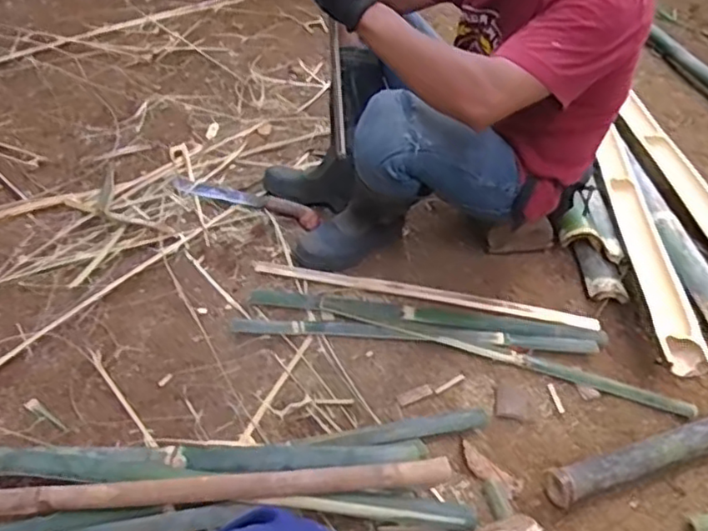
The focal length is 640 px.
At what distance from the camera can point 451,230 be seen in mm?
1460

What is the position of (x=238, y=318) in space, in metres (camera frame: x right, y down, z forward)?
(-0.222, 0.100, 1.219)

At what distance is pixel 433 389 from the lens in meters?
1.109

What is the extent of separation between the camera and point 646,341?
127.0 cm

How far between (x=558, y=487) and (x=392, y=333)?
379 mm

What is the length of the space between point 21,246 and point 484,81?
102.0 cm

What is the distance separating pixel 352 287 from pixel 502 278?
12.88 inches

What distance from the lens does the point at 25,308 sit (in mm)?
1223

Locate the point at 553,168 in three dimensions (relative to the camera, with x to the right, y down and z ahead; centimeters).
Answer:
(35.4, -17.3, 116.5)

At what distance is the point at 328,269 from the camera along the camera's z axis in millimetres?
1356

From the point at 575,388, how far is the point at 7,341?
1.020 metres

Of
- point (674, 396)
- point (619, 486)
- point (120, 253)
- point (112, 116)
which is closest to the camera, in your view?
point (619, 486)

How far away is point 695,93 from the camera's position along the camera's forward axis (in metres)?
2.102

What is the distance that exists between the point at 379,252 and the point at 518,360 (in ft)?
1.212

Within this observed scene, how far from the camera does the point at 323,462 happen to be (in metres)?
0.952

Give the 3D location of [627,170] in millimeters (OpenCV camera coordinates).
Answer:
(652, -228, 1573)

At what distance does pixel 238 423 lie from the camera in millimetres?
1042

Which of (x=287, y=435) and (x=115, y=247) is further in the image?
(x=115, y=247)

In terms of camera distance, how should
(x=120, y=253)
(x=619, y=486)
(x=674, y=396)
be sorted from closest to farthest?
(x=619, y=486), (x=674, y=396), (x=120, y=253)

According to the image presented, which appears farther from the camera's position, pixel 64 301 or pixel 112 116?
pixel 112 116

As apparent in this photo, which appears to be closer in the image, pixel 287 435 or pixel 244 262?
pixel 287 435

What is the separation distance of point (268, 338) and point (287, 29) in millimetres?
1419

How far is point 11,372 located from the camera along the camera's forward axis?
1095mm
